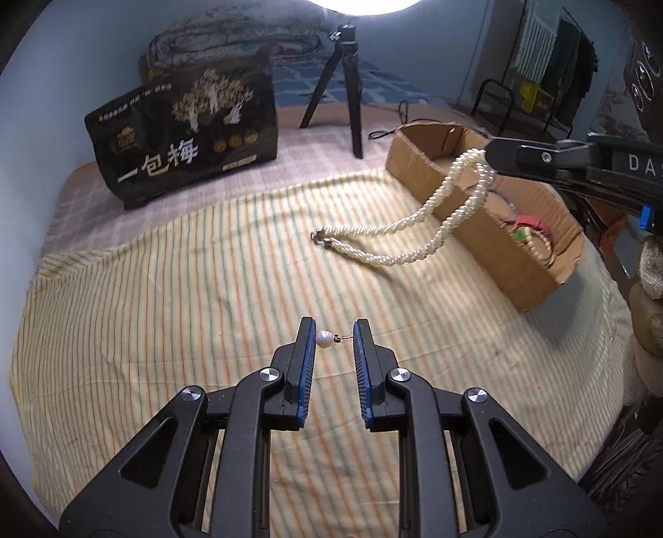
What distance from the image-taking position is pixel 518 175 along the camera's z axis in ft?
0.35

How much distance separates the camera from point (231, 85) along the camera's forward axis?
0.23 meters

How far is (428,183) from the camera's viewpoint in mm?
258

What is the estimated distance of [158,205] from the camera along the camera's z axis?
10.28 inches

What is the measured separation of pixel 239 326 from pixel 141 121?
25.2 cm

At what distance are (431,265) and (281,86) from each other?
663mm

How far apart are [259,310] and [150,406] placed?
0.413ft

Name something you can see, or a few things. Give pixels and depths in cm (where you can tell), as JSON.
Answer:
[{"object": "pearl rope necklace", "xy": [418, 232]}, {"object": "pearl earring", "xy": [325, 338], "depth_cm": 12.0}, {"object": "yellow-green striped cloth", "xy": [165, 309], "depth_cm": 18.7}, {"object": "twisted pearl necklace", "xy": [373, 245]}]

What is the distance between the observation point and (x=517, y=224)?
0.745 ft

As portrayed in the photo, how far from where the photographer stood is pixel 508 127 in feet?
5.09

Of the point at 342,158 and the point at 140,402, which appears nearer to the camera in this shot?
the point at 140,402

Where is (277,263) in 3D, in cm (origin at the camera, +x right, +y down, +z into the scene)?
(-4.9, 0.1, 22.6)

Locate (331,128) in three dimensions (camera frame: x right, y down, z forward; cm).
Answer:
(-0.1, -22.8, 39.7)

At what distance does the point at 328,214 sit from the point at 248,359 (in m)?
0.16

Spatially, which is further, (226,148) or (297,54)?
(297,54)

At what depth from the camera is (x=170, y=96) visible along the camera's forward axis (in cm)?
19.6

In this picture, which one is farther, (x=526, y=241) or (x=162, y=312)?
(x=526, y=241)

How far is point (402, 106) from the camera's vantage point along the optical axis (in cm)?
51.4
